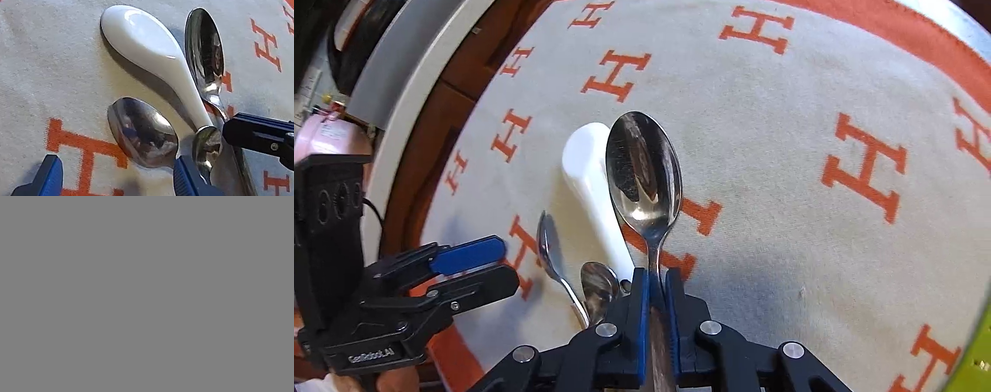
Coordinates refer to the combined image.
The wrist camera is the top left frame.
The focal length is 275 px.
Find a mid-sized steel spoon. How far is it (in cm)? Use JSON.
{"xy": [143, 132], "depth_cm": 14.6}
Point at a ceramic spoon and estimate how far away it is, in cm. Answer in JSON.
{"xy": [143, 45], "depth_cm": 15.5}
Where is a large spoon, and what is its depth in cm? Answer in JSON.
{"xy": [203, 45], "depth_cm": 17.4}
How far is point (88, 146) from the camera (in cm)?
14.0
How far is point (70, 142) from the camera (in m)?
0.14
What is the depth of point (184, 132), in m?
0.17
